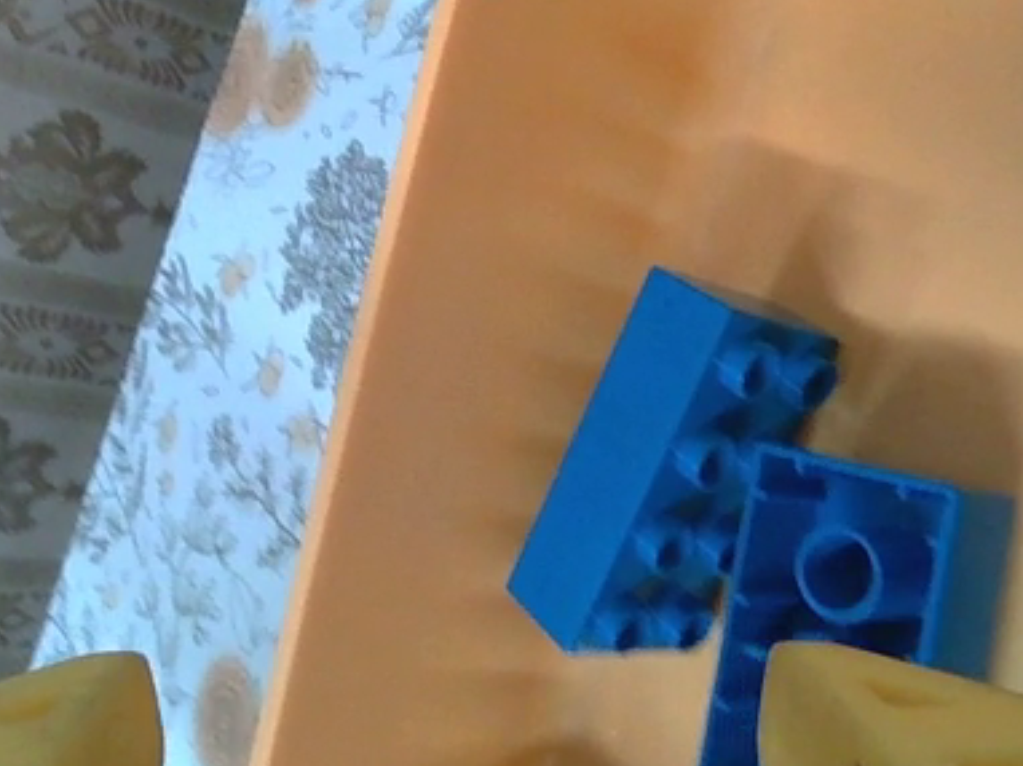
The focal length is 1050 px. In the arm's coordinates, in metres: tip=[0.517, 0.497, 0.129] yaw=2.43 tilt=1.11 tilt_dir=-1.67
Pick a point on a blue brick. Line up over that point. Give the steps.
Blue brick: pixel (711, 376)
Where the gripper would land: (961, 689)
Gap right in the image ≈ -0.016 m
Gap up in the image ≈ 0.046 m
Image right, in the arm's axes = (cos(yaw), sin(yaw)) = (cos(2.43), sin(2.43)) = (-0.757, 0.653)
Image up, in the arm's axes = (-sin(yaw), cos(yaw)) = (-0.653, -0.757)
Move = gap right × image right + gap up × image up = -0.016 × (-0.757, 0.653) + 0.046 × (-0.653, -0.757) = (-0.018, -0.045) m
New position = tip + move = (0.517, 0.497) + (-0.018, -0.045) = (0.499, 0.452) m
Length of the move = √((-0.018)² + (-0.045)²) = 0.048 m
Lined up already (within 0.02 m)? 0.048 ≥ 0.02, so no
